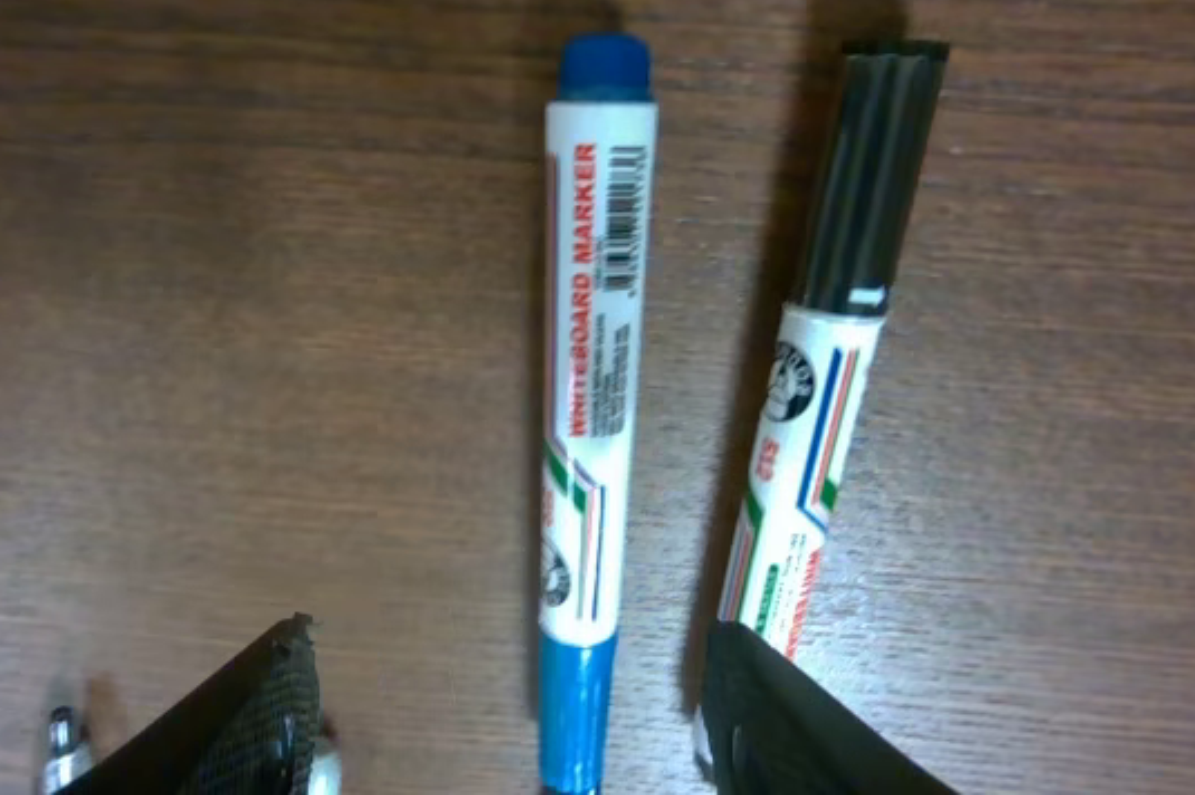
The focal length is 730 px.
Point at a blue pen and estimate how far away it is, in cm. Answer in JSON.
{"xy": [601, 115], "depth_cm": 10.1}
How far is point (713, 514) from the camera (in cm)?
14.0
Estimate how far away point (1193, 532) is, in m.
0.138
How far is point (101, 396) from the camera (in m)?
0.137
